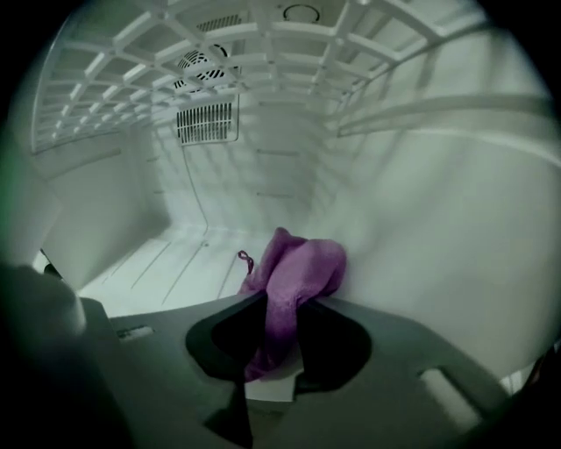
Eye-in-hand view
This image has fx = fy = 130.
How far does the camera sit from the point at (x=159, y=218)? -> about 191 millimeters
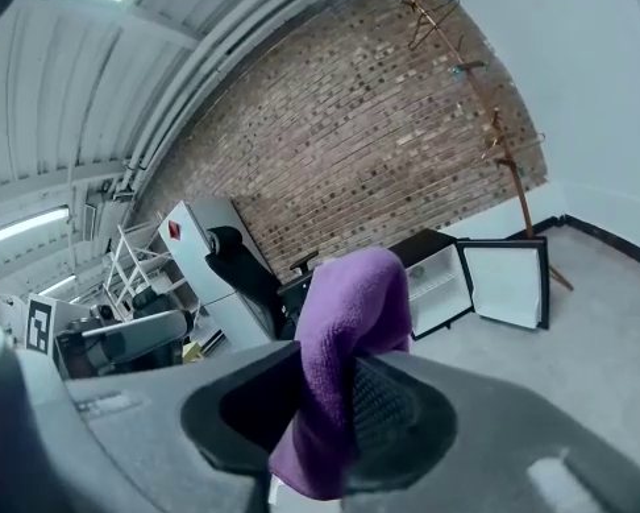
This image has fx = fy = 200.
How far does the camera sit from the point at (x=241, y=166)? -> about 1666 millimeters
